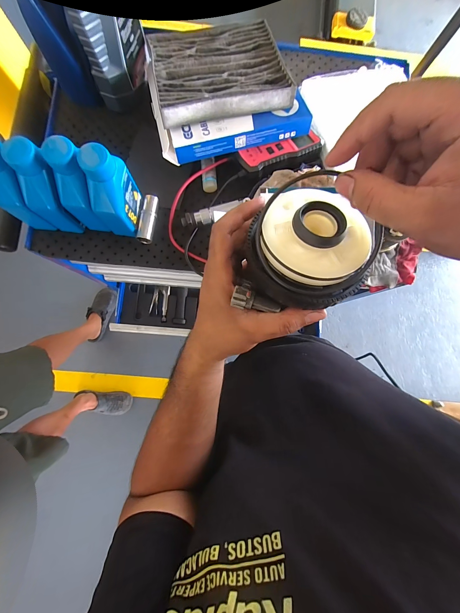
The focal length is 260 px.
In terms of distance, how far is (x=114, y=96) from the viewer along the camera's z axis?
0.45 meters

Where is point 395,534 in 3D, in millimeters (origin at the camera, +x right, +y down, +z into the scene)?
(102, 141, 158)

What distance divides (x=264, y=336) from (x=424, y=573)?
16.3 centimetres

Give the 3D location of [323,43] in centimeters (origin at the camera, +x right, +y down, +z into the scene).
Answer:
(60.3, -168.7, 162.3)

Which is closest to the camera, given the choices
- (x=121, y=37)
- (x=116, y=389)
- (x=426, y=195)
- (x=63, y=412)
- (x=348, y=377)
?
(x=426, y=195)

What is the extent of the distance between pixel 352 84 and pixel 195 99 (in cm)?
33.8

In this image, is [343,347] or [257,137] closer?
[257,137]

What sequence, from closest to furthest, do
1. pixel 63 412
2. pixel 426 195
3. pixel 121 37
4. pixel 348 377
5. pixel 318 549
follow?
pixel 426 195 → pixel 318 549 → pixel 348 377 → pixel 121 37 → pixel 63 412

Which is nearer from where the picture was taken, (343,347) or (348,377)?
(348,377)

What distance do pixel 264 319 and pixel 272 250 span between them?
0.06m

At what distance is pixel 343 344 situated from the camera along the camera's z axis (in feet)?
4.69

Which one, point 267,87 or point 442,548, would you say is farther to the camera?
point 267,87

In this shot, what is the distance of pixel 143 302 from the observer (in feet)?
2.49

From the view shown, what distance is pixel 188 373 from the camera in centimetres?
26.5

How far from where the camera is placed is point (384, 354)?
142.5 centimetres

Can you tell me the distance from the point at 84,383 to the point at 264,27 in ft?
4.97

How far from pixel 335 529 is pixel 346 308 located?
1407 millimetres

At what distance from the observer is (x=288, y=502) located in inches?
7.48

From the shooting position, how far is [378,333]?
1.43 meters

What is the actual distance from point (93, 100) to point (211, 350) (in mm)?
538

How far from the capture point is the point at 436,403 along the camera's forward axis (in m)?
1.42

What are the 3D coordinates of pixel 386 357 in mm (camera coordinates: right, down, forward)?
(875, 283, 1423)

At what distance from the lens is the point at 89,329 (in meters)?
1.26
